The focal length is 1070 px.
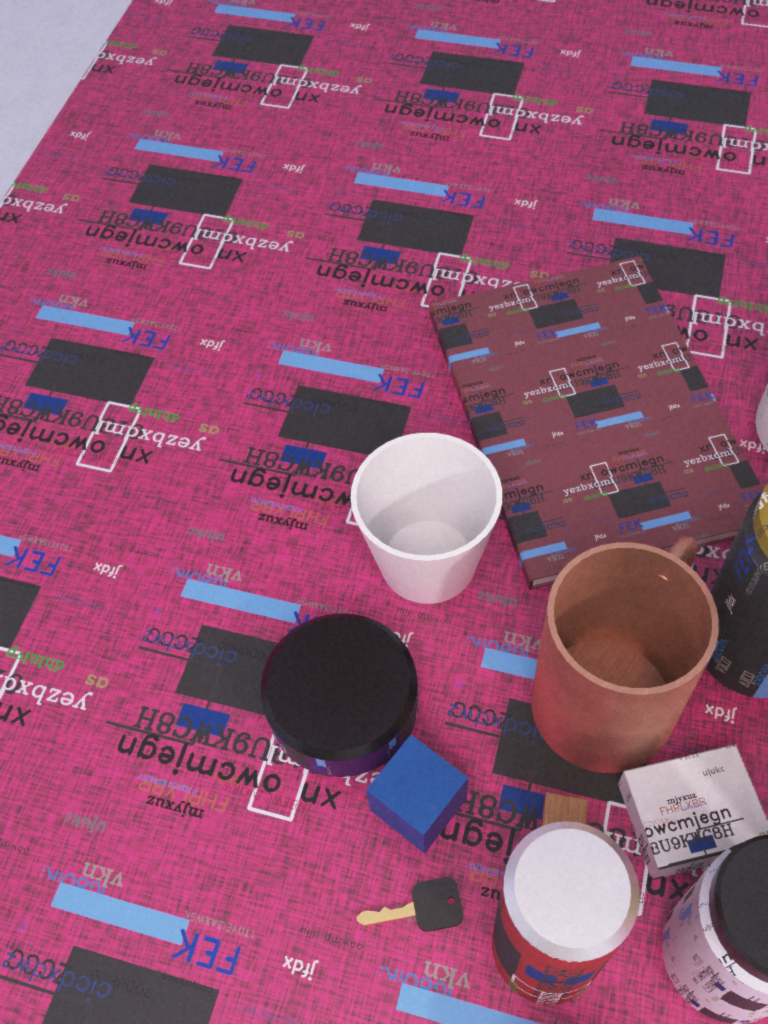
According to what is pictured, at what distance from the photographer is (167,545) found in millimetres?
663

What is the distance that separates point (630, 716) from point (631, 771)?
62 millimetres

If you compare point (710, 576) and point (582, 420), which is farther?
point (582, 420)

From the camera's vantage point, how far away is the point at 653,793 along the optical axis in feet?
1.783

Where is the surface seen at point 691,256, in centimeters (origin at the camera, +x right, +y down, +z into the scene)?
(22.2, -18.4, 76.9)

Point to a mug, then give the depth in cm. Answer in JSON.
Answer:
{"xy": [624, 642], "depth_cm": 60.4}

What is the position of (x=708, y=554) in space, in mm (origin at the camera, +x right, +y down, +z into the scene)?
(195, 26, 640)

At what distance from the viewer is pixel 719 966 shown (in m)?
0.438

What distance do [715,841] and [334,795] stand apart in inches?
7.76

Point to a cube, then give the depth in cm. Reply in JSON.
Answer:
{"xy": [417, 793], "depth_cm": 53.6}

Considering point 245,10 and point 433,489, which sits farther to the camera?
point 245,10

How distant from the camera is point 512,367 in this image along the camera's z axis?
0.707 metres

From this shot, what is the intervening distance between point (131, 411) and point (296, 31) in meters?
0.422

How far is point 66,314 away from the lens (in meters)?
0.769

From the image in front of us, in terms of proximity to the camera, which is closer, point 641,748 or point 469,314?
point 641,748

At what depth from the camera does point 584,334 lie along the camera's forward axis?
719 mm

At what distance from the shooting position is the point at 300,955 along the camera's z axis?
533mm

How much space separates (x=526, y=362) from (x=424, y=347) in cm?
7.4

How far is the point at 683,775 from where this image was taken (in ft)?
1.797
